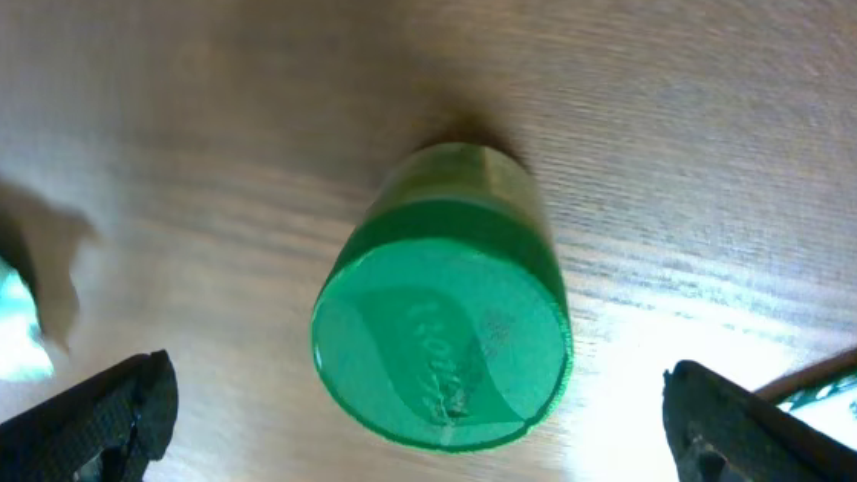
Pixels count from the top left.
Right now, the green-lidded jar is 1 in from the gripper tips.
